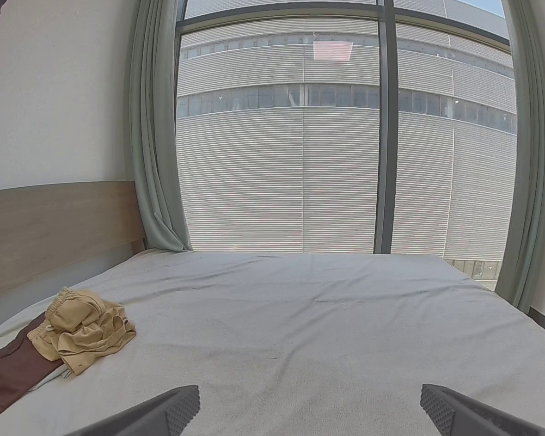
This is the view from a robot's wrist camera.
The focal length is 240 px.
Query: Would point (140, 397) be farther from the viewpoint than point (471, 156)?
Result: no
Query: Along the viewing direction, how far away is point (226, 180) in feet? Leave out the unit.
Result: 5.3
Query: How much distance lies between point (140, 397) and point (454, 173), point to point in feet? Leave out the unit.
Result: 5.9
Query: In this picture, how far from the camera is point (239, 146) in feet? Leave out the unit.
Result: 5.2
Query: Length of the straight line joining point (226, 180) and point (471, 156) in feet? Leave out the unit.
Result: 5.3
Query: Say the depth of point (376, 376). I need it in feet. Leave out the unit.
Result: 1.3
